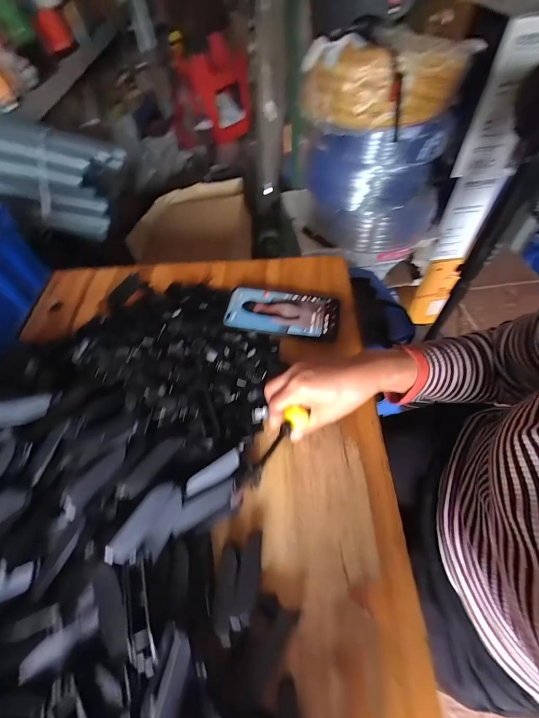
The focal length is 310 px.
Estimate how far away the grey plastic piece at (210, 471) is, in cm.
30.4
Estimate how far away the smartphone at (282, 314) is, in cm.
44.2
